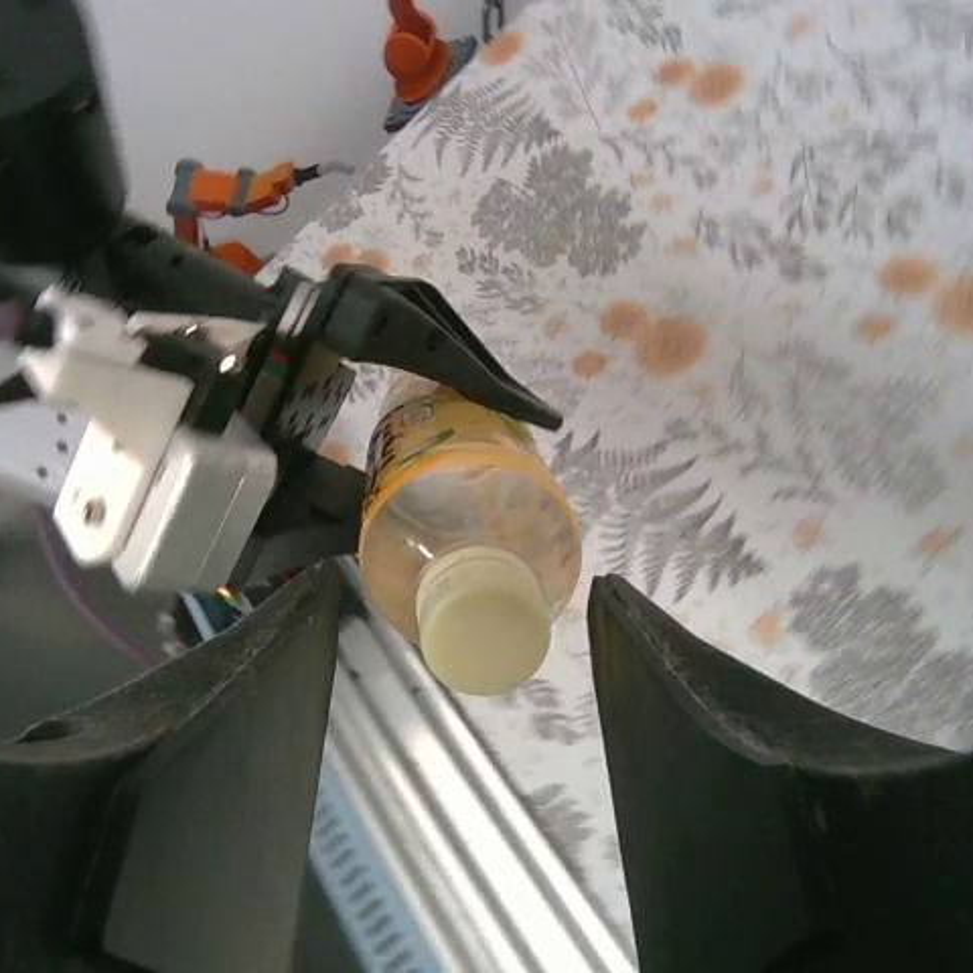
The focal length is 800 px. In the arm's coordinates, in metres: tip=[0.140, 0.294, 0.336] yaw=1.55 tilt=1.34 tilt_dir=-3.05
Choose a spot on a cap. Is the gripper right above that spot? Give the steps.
Cap: pixel (479, 599)
Spot straight below the gripper: (530, 629)
Offset right in the picture ≈ -0.009 m
Offset up in the picture ≈ 0.006 m
Picture right, in the arm's axes = (cos(yaw), sin(yaw)) = (cos(1.55), sin(1.55)) = (0.021, 1.000)
Picture up, in the arm's axes = (-sin(yaw), cos(yaw)) = (-1.000, 0.021)
Move = offset right · picture right + offset up · picture up = -0.009 · (0.021, 1.000) + 0.006 · (-1.000, 0.021) = (-0.006, -0.009) m
New position = tip + move = (0.140, 0.294) + (-0.006, -0.009) = (0.134, 0.285) m
Length of the move = √((-0.006)² + (-0.009)²) = 0.011 m
Lined up (within 0.02 m)? 0.011 < 0.02, so yes
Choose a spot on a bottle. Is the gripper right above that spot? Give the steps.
Bottle: pixel (471, 532)
Spot straight below the gripper: (530, 629)
Offset right in the picture ≈ -0.021 m
Offset up in the picture ≈ 0.032 m
Picture right, in the arm's axes = (cos(yaw), sin(yaw)) = (cos(1.55), sin(1.55)) = (0.021, 1.000)
Picture up, in the arm's axes = (-sin(yaw), cos(yaw)) = (-1.000, 0.021)
Move = offset right · picture right + offset up · picture up = -0.021 · (0.021, 1.000) + 0.032 · (-1.000, 0.021) = (-0.032, -0.020) m
New position = tip + move = (0.140, 0.294) + (-0.032, -0.020) = (0.108, 0.274) m
Length of the move = √((-0.032)² + (-0.020)²) = 0.038 m
Lined up (within 0.02 m)? 0.038 ≥ 0.02, so no
